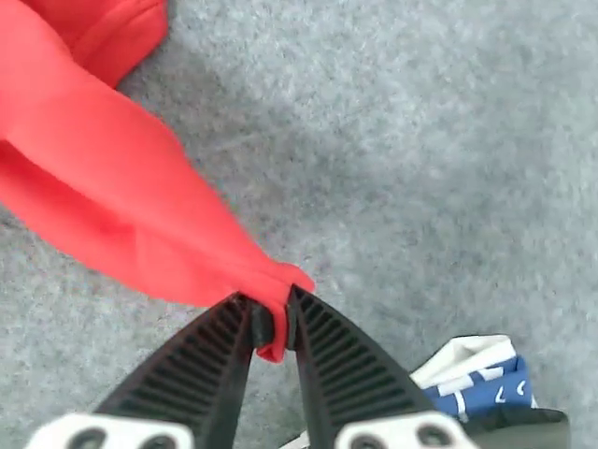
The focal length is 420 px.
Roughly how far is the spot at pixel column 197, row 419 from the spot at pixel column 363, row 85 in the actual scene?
~0.200 m
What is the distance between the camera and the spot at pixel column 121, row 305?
~0.237 m
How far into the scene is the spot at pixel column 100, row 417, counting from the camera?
~0.073 m
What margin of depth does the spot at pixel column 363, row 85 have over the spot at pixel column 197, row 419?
~0.156 m
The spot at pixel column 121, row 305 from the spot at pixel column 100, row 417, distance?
~0.178 m
